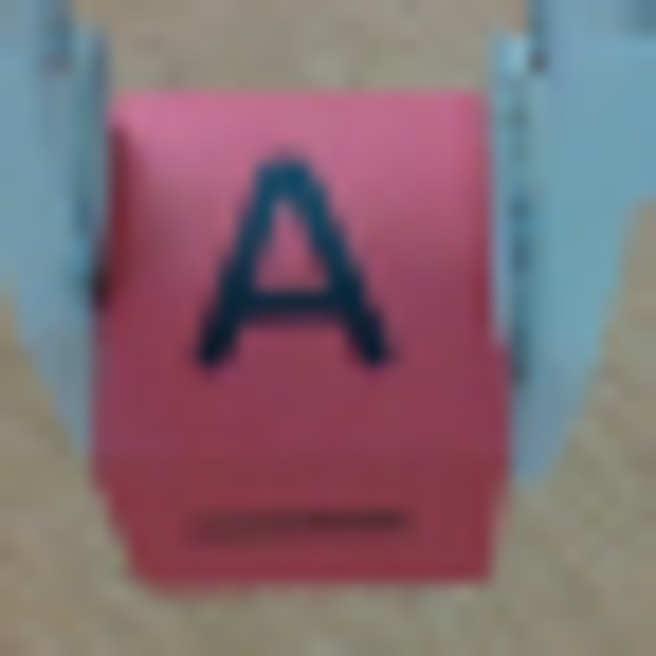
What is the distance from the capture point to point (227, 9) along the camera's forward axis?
18.12 inches

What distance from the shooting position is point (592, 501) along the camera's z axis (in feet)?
1.288

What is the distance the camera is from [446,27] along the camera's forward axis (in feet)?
1.508

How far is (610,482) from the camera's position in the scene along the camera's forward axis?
1.297ft

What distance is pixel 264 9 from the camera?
1.512 feet

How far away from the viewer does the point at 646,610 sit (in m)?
0.379

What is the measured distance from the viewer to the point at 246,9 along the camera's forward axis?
1.511ft

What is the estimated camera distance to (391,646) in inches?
14.63

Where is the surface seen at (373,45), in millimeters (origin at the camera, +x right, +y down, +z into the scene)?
(11, -67, 455)

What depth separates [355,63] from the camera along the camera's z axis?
451 millimetres
